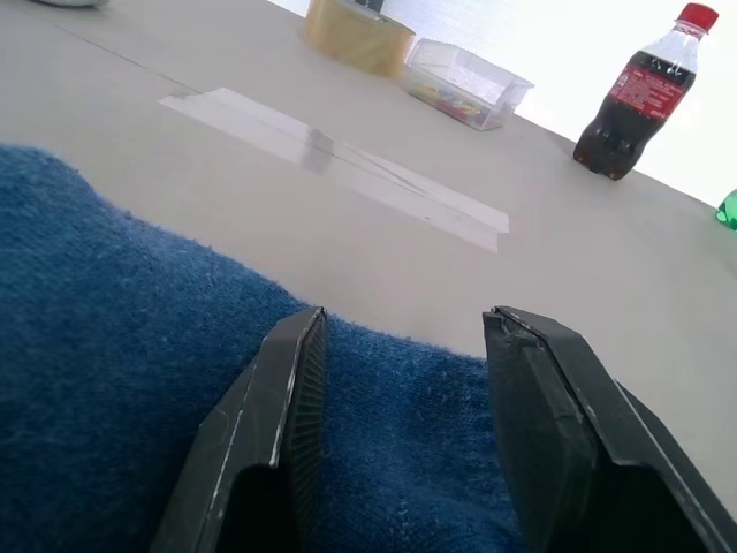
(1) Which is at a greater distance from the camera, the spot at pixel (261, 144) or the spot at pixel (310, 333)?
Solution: The spot at pixel (261, 144).
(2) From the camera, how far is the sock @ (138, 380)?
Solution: 6.8 cm.
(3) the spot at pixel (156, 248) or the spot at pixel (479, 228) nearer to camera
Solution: The spot at pixel (156, 248).
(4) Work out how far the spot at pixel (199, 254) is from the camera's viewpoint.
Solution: 9.5 cm.
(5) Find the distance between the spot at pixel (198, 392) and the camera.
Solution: 7.4 cm.
